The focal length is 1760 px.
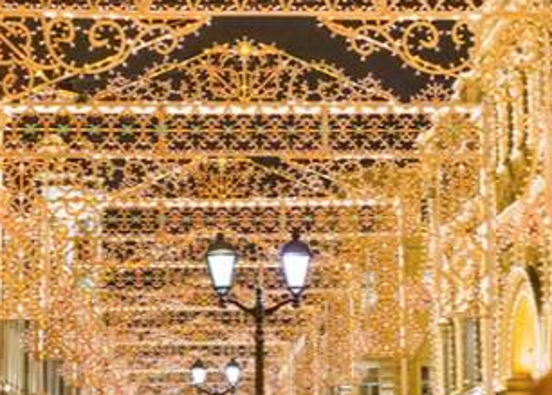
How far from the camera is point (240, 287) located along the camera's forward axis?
46.0 metres

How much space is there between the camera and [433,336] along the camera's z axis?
32.9 meters

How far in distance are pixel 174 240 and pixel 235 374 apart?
168 inches

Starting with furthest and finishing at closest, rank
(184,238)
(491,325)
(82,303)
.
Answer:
(82,303), (184,238), (491,325)

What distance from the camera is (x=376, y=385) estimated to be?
63995mm

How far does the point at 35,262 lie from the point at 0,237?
10.3 ft

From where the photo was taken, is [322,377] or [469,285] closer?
[469,285]

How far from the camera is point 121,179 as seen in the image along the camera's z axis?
31.8 m

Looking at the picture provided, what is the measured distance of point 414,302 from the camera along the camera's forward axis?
3183 cm

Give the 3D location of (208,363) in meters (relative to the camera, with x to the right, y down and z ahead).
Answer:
(-2.88, 7.05, 74.71)

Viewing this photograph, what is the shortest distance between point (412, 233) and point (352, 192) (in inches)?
96.0

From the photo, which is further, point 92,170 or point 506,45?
point 92,170

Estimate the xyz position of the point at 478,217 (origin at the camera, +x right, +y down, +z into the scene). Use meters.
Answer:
(3.47, 0.34, 30.15)

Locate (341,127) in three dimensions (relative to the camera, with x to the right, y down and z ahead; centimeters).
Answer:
(94, -100, 2528)

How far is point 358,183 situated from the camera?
1279 inches

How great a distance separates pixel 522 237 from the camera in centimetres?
2259

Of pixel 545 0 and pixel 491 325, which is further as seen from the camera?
pixel 491 325

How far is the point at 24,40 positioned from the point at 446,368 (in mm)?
33250

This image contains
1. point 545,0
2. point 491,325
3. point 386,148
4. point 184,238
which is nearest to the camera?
point 545,0

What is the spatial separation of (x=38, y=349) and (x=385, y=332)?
21.4 ft

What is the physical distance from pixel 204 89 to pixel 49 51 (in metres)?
7.32

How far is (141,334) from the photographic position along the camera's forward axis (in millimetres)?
62463

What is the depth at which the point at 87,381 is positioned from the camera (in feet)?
156
